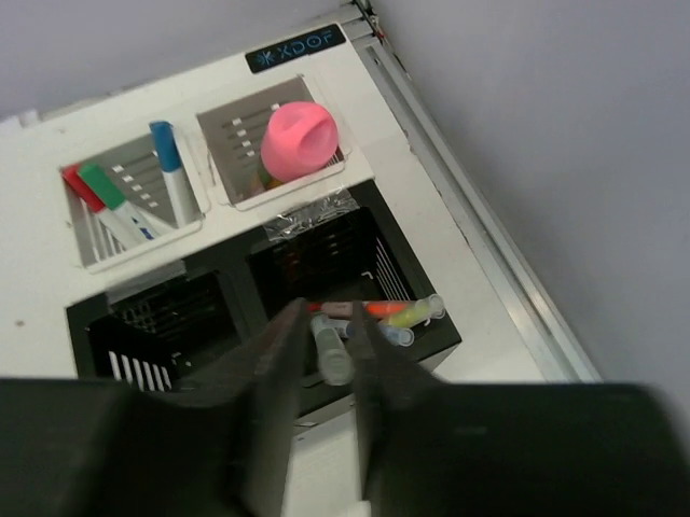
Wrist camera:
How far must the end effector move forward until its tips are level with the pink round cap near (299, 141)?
about 11.7cm
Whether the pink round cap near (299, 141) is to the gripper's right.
no
